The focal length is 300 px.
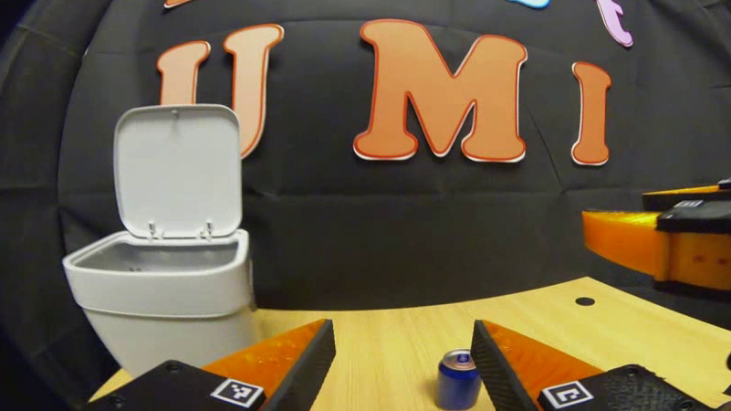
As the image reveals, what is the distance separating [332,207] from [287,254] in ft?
0.528

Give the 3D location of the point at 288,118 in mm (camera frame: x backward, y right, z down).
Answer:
(-544, -156, -193)

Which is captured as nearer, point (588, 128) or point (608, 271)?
point (588, 128)

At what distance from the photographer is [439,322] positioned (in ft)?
2.057

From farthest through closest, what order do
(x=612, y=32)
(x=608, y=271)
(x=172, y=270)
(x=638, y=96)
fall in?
(x=608, y=271) → (x=638, y=96) → (x=612, y=32) → (x=172, y=270)

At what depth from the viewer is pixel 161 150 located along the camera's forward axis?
357 mm

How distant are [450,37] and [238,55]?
0.453m

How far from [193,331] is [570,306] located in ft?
2.562

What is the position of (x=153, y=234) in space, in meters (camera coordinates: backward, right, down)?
(-0.371, -0.337, 0.056)

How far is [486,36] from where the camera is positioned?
502 mm

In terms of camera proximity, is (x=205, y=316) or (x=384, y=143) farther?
(x=384, y=143)

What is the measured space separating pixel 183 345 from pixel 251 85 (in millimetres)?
524

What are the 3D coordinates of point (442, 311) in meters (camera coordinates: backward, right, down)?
(-0.674, 0.185, 0.307)

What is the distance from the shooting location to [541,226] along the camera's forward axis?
2.075ft

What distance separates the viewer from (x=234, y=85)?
0.519 metres

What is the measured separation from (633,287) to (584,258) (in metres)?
0.289

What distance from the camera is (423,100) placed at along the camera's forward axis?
1.734ft

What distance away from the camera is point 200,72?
51.9cm

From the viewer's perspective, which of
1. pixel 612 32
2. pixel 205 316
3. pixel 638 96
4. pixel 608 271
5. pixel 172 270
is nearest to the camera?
pixel 205 316

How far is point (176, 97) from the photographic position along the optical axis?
0.527 meters

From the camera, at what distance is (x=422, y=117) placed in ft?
1.767

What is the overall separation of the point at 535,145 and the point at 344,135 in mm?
435
